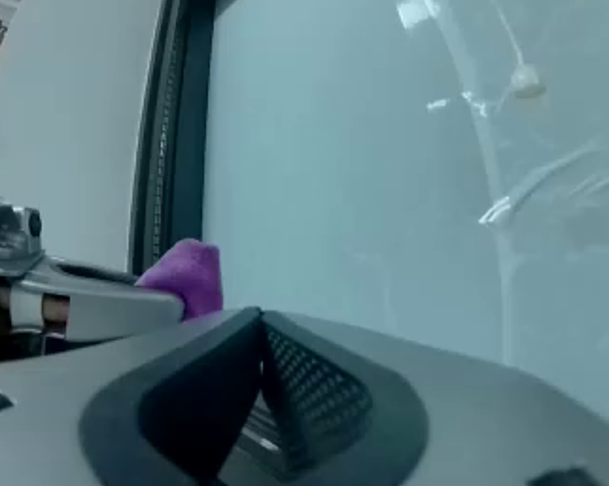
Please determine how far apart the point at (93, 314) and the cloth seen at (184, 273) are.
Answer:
0.067 metres or so.
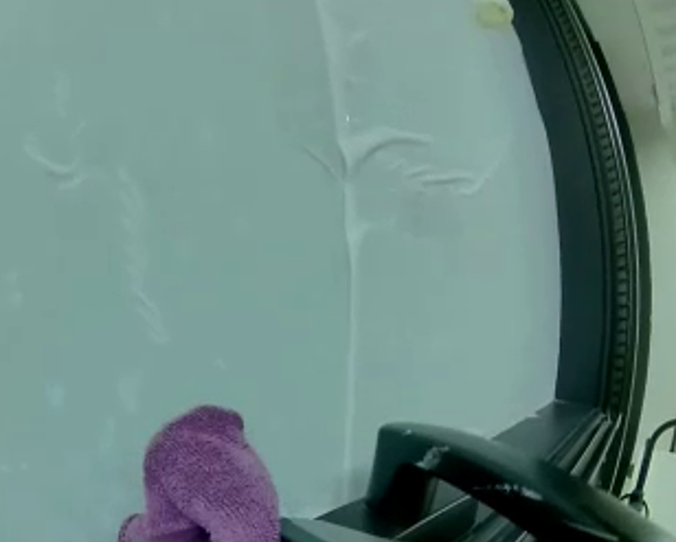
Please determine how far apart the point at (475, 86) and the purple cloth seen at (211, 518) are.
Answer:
0.354 metres or so.
